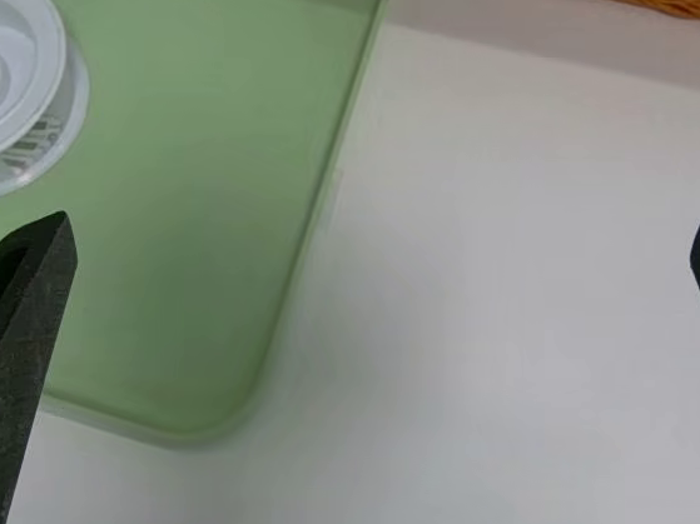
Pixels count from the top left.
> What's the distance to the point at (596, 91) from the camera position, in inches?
Depth: 15.6 inches.
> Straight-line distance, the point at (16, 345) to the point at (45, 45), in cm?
Estimated: 30.2 centimetres.
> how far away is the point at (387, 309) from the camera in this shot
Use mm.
Depth: 356 millimetres.
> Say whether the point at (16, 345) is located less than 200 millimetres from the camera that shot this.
Yes.
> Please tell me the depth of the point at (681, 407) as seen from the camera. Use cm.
Roughly 34.4 centimetres.
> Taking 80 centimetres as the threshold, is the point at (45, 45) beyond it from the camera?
No.
